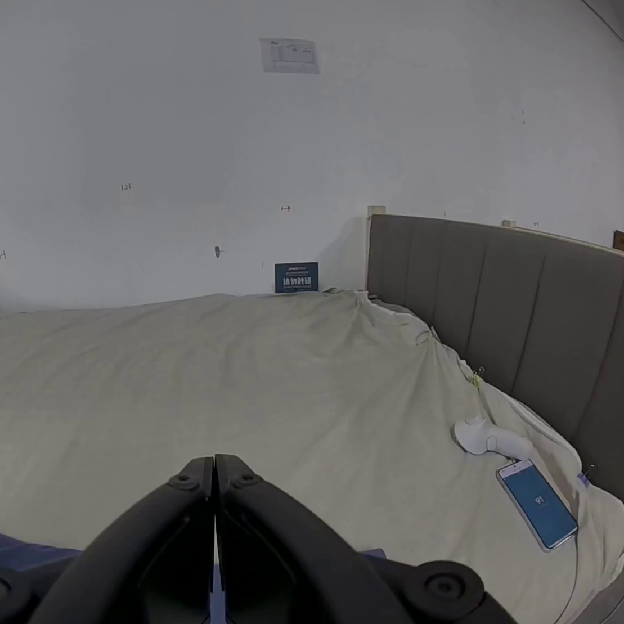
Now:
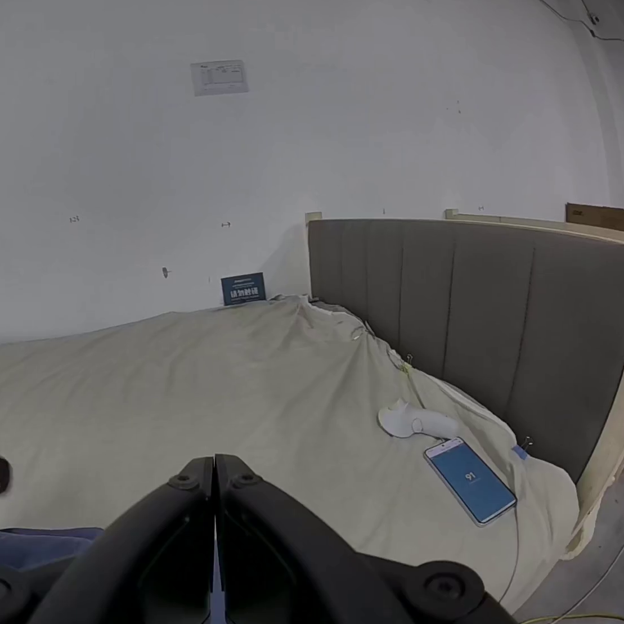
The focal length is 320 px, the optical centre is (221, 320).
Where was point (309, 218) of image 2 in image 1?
[372, 212]
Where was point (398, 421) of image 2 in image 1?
[474, 437]
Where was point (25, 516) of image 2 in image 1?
[62, 511]
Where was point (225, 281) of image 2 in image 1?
[278, 267]
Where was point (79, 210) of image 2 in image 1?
[132, 178]
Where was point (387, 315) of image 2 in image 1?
[457, 323]
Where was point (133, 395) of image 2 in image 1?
[187, 381]
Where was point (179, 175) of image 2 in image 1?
[242, 152]
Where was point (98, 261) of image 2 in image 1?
[147, 234]
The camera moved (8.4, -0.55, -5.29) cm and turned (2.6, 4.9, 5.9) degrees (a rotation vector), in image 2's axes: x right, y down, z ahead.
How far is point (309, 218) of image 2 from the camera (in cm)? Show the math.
In image 1: (372, 212)
Lens distortion: too large to triangulate
Depth: about 121.0 cm
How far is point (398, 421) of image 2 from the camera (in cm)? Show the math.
In image 1: (474, 437)
Lens distortion: too large to triangulate
Depth: about 43.0 cm
